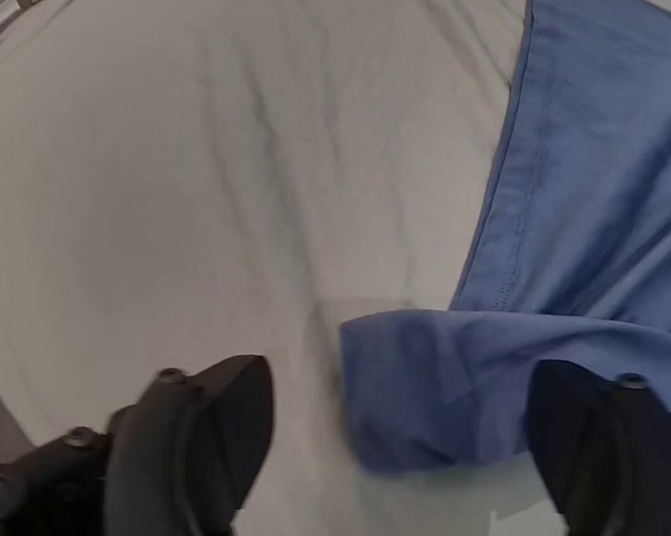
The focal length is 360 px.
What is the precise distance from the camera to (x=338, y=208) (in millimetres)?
174

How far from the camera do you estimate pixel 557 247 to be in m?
0.150

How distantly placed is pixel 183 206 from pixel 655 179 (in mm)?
273

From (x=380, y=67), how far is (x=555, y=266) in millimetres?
164

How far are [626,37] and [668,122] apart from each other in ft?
0.385

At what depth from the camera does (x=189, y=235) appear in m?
0.179

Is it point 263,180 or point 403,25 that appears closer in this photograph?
point 263,180

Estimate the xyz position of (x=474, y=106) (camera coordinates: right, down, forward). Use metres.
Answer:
(0.081, -0.094, 0.189)

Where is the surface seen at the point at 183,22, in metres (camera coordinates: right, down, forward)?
(-0.154, -0.216, 0.272)

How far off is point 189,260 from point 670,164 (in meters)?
0.287

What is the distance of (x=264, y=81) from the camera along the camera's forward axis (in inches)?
8.56

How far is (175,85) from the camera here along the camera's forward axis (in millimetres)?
231

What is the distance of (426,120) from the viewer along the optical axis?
0.189m

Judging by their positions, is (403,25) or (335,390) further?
(403,25)

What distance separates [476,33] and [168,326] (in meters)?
0.276

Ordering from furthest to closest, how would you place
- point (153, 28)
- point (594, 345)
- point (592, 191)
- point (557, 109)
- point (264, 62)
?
1. point (153, 28)
2. point (264, 62)
3. point (557, 109)
4. point (592, 191)
5. point (594, 345)

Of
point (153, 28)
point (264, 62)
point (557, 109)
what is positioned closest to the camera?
point (557, 109)

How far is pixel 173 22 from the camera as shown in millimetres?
276

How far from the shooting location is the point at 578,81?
190 millimetres

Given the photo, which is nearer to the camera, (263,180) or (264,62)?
(263,180)

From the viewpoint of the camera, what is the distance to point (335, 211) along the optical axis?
0.571 ft

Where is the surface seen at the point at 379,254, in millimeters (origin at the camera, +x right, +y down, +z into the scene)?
(19, -6, 163)

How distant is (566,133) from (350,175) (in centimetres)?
13.2
